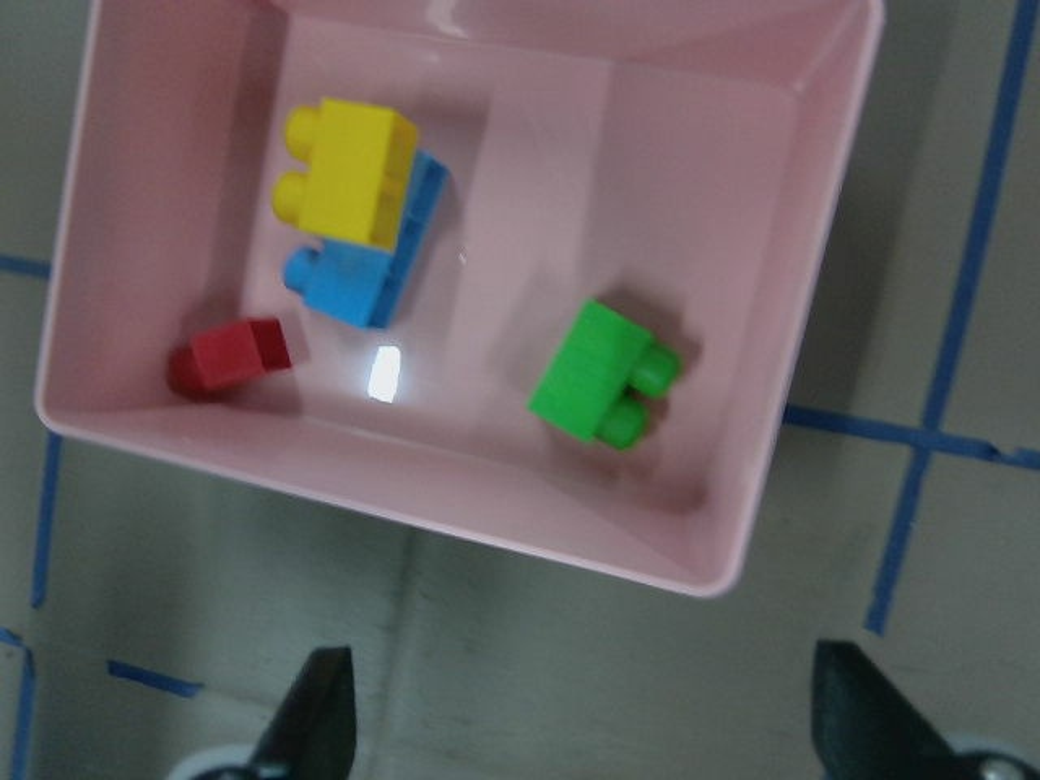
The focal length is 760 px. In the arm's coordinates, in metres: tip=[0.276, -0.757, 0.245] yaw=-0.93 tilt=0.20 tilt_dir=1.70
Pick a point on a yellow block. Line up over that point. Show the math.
Yellow block: at (355, 147)
Going straight down, the gripper lands at: (628, 489)
Offset right in the picture ≈ -0.116 m
Offset up in the picture ≈ 0.167 m
Picture right, in the arm's axes = (cos(yaw), sin(yaw)) = (cos(-0.93), sin(-0.93)) = (0.598, -0.802)
Picture up, in the arm's axes = (-sin(yaw), cos(yaw)) = (0.802, 0.598)
Move = offset right * picture right + offset up * picture up = -0.116 * (0.598, -0.802) + 0.167 * (0.802, 0.598) = (0.065, 0.193) m
Goal = tip + move = (0.276, -0.757) + (0.065, 0.193) = (0.341, -0.564) m
Distance to move = sqrt(0.065^2 + 0.193^2) = 0.204 m
Lined up before moving (within 0.02 m)? 0.204 >= 0.02, so no
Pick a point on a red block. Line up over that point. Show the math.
Red block: at (244, 350)
Going straight down, the gripper lands at: (628, 489)
Offset right in the picture ≈ -0.201 m
Offset up in the picture ≈ 0.079 m
Picture right, in the arm's axes = (cos(yaw), sin(yaw)) = (cos(-0.93), sin(-0.93)) = (0.598, -0.802)
Picture up, in the arm's axes = (-sin(yaw), cos(yaw)) = (0.802, 0.598)
Move = offset right * picture right + offset up * picture up = -0.201 * (0.598, -0.802) + 0.079 * (0.802, 0.598) = (-0.057, 0.208) m
Goal = tip + move = (0.276, -0.757) + (-0.057, 0.208) = (0.219, -0.549) m
Distance to move = sqrt((-0.057)^2 + 0.208^2) = 0.216 m
Lined up before moving (within 0.02 m)? 0.216 >= 0.02, so no
